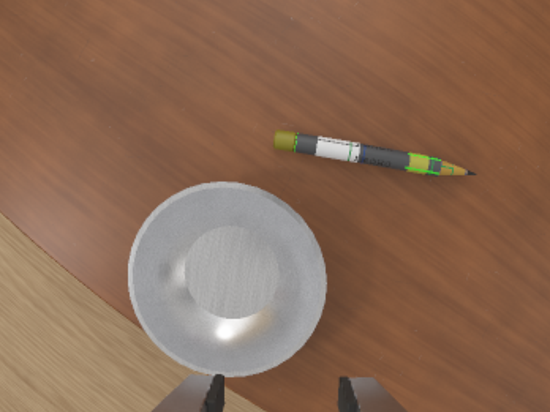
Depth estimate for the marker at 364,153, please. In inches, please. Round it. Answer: 10
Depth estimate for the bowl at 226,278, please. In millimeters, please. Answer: 255
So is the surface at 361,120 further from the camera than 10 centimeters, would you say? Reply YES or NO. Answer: YES
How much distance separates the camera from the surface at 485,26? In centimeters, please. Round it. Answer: 25
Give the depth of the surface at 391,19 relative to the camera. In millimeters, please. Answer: 249
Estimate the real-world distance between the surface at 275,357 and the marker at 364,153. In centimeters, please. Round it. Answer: 12
